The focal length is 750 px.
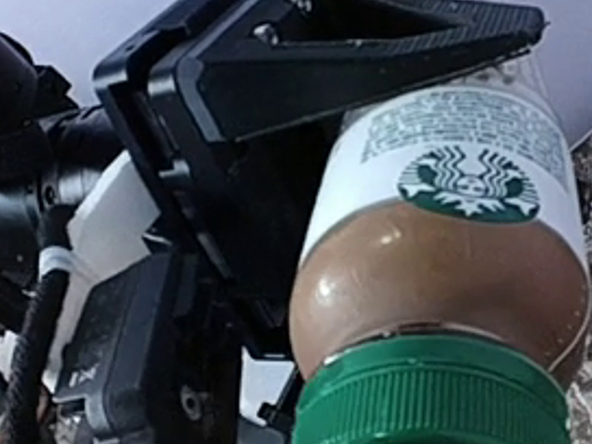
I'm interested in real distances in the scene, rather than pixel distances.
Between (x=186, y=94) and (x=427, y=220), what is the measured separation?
0.075 meters

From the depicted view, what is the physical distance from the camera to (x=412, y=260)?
111 millimetres

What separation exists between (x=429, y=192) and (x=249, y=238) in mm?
77

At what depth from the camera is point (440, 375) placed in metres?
0.093

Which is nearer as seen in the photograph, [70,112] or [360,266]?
[360,266]

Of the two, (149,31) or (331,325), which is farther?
(149,31)

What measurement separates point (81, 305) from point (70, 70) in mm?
488

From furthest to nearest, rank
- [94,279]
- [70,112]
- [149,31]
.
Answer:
1. [70,112]
2. [149,31]
3. [94,279]

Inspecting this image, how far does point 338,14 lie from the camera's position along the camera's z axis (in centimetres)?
18.7

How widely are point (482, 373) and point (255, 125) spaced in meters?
0.089

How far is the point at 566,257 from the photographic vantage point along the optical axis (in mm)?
113

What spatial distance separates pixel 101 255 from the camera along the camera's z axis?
168 millimetres

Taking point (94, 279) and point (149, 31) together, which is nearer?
point (94, 279)

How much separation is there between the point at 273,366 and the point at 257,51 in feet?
1.227

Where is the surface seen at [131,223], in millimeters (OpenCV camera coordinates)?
(-41, 1, 183)

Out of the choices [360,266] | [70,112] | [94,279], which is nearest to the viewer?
[360,266]

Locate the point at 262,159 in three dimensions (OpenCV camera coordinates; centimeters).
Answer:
(-0.8, -1.5, 18.1)

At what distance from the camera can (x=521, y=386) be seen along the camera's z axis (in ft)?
0.306

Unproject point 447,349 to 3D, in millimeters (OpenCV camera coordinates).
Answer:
(20, 17, 97)

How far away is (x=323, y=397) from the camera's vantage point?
10.0 cm

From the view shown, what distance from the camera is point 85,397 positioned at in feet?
0.411

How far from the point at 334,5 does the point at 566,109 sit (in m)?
0.556

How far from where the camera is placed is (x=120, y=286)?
0.152 m
